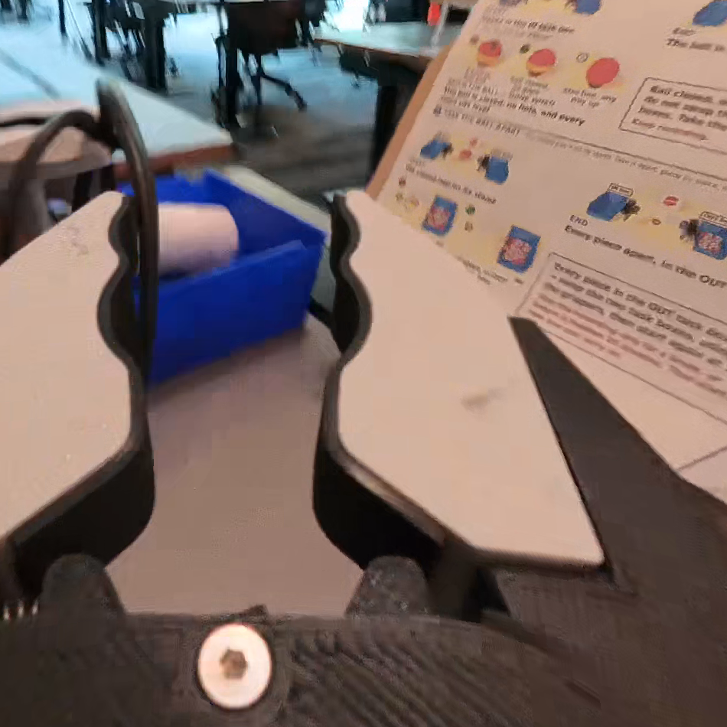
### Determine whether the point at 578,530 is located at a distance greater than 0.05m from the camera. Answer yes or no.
yes

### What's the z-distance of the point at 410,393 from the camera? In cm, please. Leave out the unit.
8.5

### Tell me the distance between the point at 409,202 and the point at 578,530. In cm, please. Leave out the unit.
42.9

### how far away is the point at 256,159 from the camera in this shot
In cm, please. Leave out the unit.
312.0

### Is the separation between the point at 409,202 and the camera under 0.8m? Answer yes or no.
yes

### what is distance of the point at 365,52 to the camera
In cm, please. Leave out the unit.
202.8

